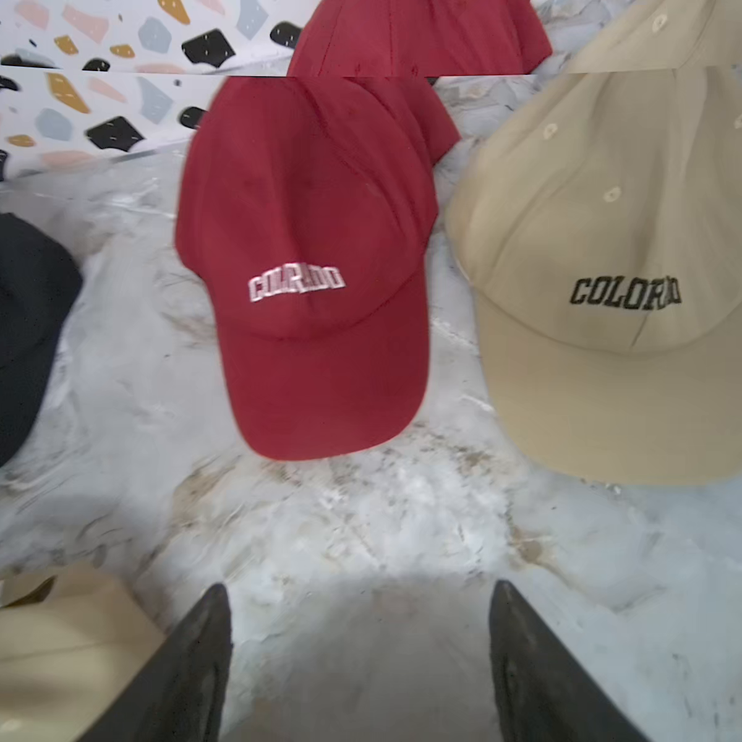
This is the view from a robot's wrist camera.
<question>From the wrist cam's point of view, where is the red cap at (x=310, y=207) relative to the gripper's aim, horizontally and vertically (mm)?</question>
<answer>left: 40, then up: 51</answer>
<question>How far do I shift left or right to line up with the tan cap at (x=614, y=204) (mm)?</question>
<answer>right: 158</answer>
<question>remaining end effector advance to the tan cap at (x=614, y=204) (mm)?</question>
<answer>217</answer>
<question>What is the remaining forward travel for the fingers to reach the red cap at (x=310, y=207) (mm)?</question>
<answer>255</answer>
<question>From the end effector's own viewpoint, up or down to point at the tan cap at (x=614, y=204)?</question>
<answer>up</answer>
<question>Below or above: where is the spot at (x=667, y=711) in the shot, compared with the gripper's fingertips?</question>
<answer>below</answer>
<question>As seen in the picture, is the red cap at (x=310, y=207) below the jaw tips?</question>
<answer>no</answer>
